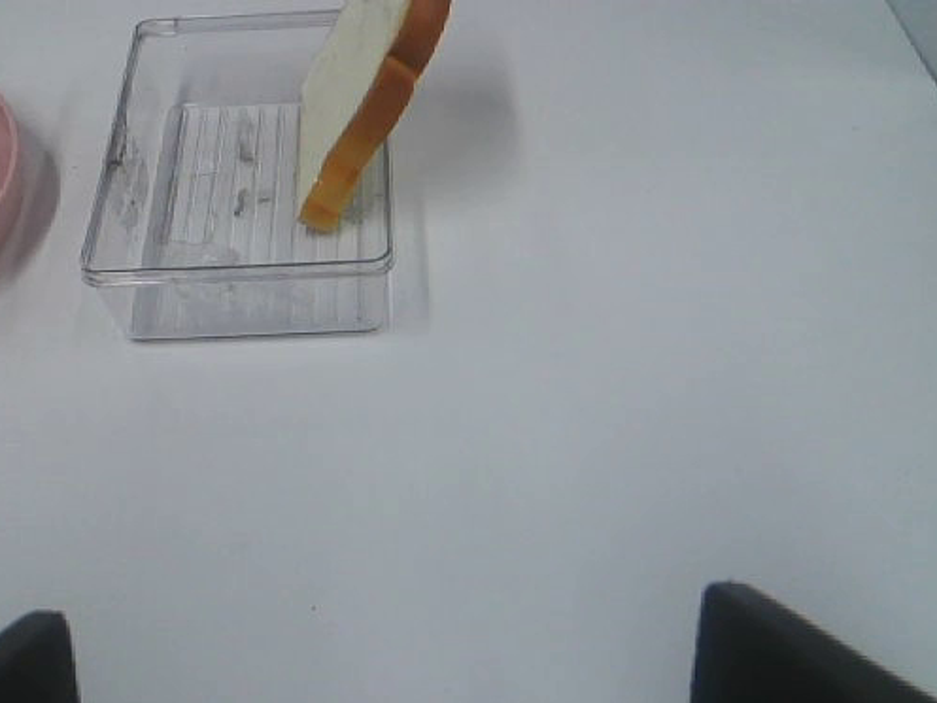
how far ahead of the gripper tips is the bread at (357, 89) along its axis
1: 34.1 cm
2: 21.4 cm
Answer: 1
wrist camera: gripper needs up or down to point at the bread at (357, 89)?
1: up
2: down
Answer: 1
